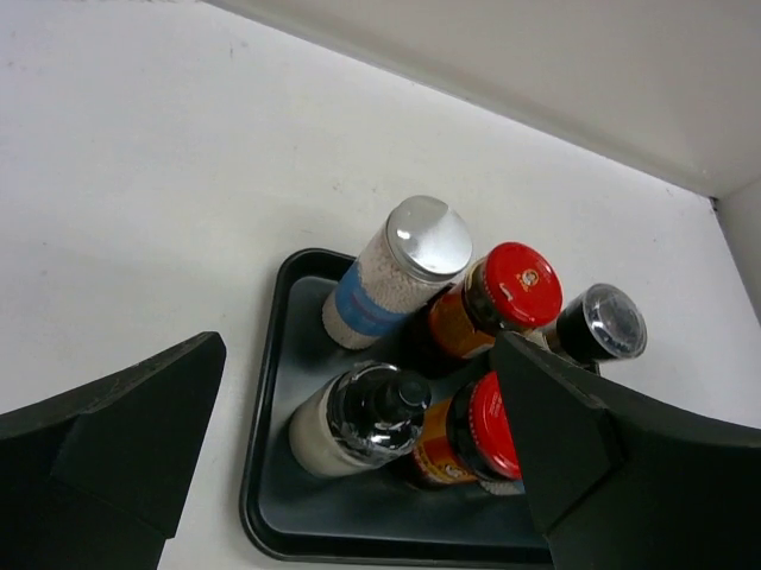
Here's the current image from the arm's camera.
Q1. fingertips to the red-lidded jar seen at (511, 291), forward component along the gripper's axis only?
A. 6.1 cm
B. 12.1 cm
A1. B. 12.1 cm

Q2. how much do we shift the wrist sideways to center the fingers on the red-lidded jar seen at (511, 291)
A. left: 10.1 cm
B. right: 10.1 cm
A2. B. right: 10.1 cm

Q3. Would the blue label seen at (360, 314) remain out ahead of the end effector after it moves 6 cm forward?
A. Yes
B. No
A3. A. Yes

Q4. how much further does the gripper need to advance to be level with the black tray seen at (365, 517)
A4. 0.8 cm.

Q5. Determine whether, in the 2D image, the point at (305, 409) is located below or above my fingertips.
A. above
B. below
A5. B. below

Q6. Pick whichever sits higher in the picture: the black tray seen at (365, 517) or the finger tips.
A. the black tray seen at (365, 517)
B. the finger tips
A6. B. the finger tips

